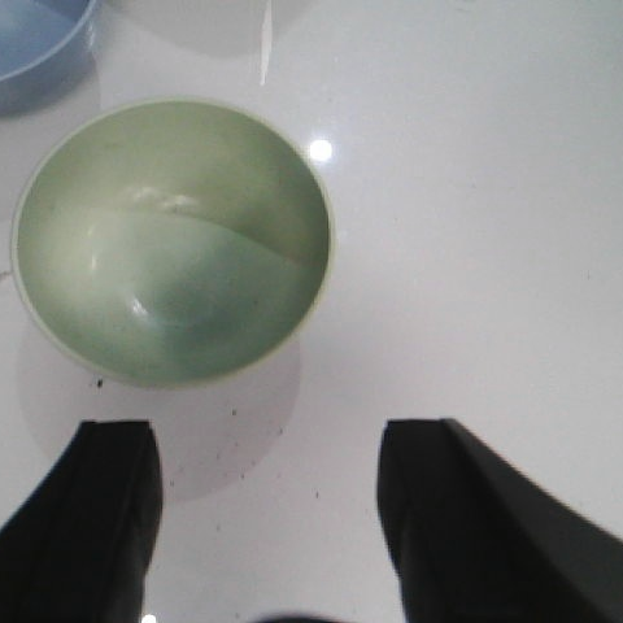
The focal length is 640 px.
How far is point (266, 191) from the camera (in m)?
0.294
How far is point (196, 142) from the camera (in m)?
0.290
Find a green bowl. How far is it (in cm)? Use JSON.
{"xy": [170, 249], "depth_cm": 30.8}
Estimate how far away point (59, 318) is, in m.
0.263
